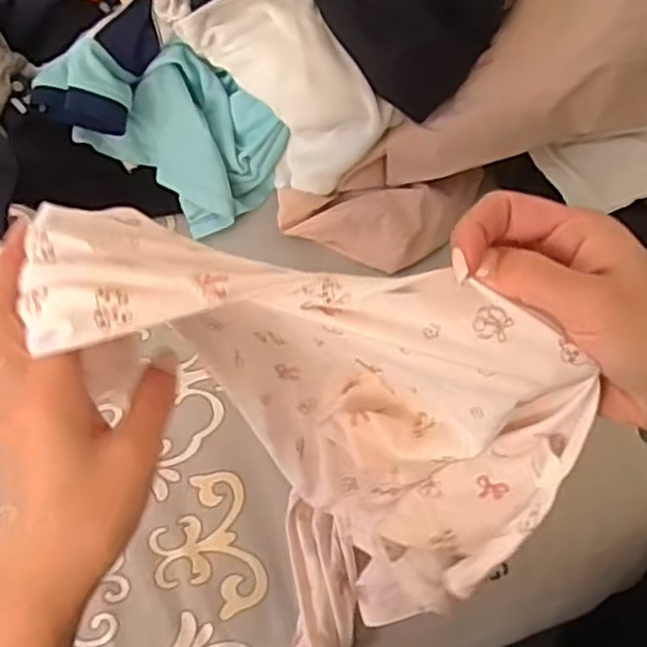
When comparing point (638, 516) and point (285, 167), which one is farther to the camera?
point (285, 167)

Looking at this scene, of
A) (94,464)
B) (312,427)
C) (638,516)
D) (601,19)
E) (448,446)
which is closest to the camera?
(94,464)

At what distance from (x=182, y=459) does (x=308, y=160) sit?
0.28 metres

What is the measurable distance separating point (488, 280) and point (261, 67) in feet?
1.31

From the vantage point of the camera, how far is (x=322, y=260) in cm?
71.0

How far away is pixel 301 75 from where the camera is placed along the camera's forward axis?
0.63m

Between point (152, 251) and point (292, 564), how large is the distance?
295 millimetres

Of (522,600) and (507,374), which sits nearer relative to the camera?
(507,374)

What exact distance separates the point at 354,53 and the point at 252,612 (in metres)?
0.45

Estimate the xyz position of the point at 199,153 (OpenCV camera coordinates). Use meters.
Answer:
(-0.114, -0.156, 0.683)

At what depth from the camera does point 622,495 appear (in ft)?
1.76

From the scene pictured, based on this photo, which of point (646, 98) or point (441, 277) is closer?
point (441, 277)

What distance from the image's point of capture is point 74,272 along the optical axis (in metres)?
0.32

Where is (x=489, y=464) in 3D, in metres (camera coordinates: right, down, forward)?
(0.086, 0.073, 0.388)

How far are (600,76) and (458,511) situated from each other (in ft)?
1.32

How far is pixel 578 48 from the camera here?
0.60m

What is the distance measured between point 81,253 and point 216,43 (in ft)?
1.27

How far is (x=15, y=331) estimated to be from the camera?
0.34m

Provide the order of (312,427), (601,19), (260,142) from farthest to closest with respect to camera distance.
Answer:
(260,142), (601,19), (312,427)

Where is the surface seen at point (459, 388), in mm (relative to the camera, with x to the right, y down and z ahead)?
(62, 30, 345)

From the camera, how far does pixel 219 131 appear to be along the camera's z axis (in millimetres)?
687

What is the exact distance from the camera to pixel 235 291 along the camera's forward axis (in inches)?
12.60

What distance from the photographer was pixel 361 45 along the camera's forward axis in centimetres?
61.3
